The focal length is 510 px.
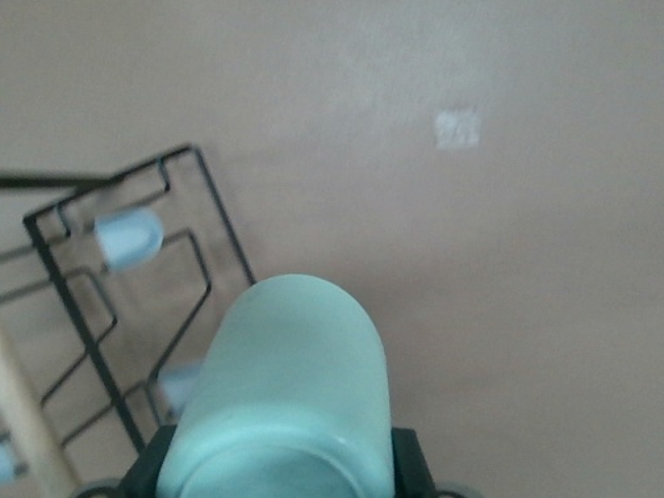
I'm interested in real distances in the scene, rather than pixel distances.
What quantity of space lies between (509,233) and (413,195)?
70 mm

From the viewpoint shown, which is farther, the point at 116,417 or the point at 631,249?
the point at 116,417

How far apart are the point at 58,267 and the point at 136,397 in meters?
0.110

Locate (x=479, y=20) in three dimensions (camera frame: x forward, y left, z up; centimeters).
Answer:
(32.9, -9.4, 14.6)

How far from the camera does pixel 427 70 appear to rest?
0.334 meters

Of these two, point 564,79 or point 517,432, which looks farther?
point 517,432

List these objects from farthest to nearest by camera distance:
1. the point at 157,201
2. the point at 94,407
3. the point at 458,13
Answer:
1. the point at 94,407
2. the point at 157,201
3. the point at 458,13

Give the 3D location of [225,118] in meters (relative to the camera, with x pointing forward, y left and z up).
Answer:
(0.342, 0.071, 0.087)

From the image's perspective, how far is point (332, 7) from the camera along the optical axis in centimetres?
33.0

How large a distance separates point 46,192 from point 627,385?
1.417 ft

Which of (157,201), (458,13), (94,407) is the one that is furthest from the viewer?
(94,407)

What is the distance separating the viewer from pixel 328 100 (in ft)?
1.110

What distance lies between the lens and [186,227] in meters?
0.352

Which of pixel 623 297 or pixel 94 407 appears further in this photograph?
pixel 94 407

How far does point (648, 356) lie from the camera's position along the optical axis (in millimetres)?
356

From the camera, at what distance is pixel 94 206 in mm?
352

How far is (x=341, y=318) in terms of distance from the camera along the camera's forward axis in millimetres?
165

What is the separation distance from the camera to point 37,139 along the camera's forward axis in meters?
0.347

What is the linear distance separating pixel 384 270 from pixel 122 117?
0.206m

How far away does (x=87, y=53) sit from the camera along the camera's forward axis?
0.338m

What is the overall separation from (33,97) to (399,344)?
30.3 centimetres

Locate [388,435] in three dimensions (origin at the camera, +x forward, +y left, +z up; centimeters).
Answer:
(13.0, -1.5, -4.8)

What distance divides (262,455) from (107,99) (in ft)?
1.007
